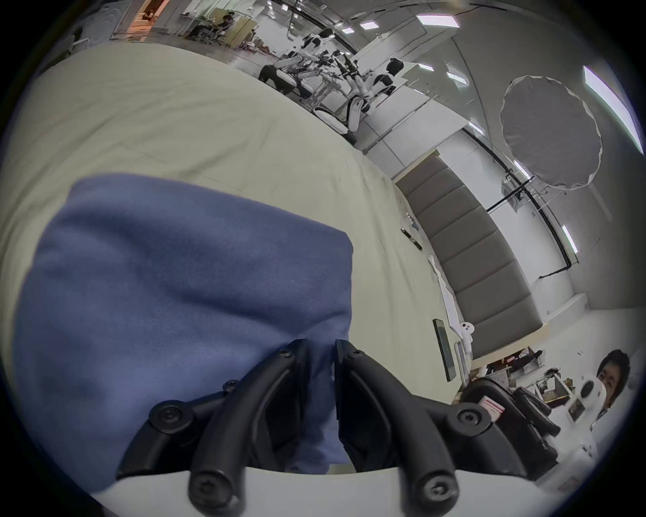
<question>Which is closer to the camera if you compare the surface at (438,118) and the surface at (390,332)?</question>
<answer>surface at (390,332)</answer>
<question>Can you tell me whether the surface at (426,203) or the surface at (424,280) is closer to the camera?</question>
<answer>surface at (424,280)</answer>
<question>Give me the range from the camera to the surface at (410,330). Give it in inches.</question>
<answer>11.8</answer>
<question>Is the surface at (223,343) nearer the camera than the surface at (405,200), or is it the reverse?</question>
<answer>surface at (223,343)</answer>
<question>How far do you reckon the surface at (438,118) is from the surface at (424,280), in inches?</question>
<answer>118.6</answer>
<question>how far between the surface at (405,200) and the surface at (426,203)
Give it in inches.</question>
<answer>4.8</answer>
